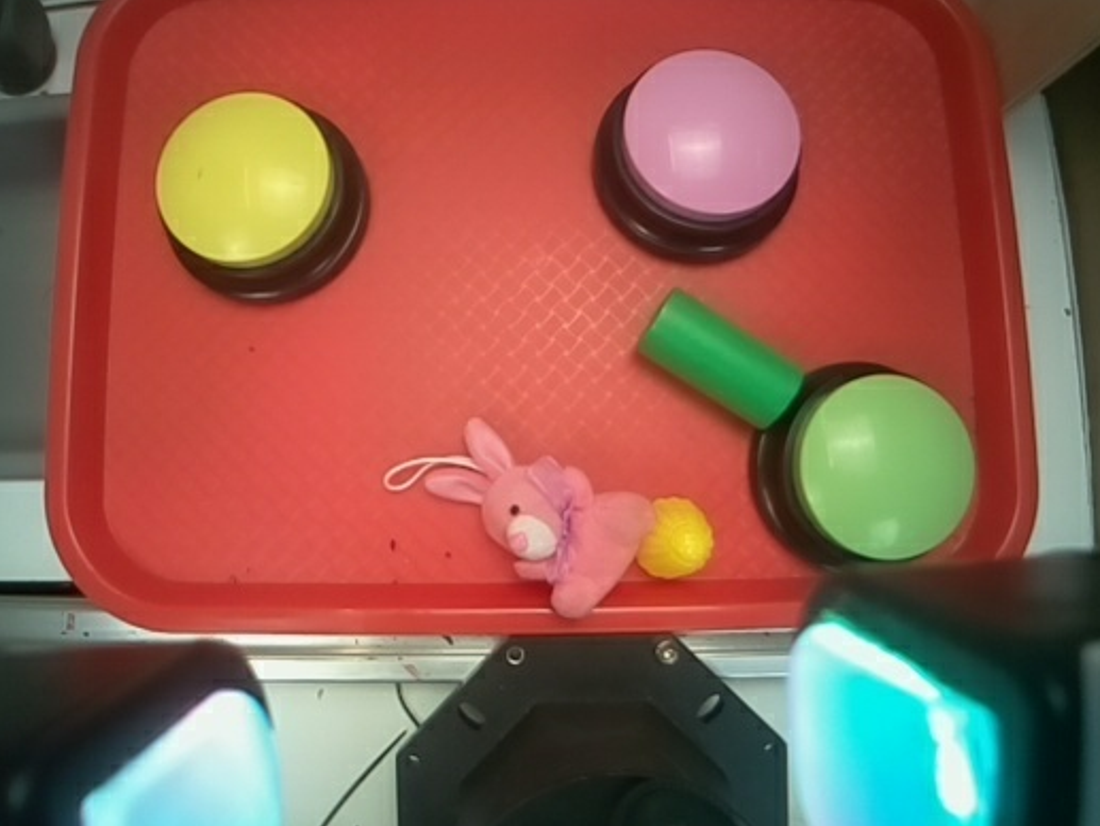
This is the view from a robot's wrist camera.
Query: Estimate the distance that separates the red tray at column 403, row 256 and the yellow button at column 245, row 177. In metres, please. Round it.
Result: About 0.07 metres apart.
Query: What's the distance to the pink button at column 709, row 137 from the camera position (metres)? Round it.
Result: It's 0.27 metres away.
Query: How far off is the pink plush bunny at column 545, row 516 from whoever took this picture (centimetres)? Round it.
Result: I'd estimate 27 centimetres.
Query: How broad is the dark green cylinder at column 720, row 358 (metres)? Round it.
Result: It measures about 0.03 metres.
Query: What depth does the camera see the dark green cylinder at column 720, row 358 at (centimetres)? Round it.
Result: The depth is 27 centimetres.
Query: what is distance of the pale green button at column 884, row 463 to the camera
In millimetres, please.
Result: Estimated at 256 millimetres.
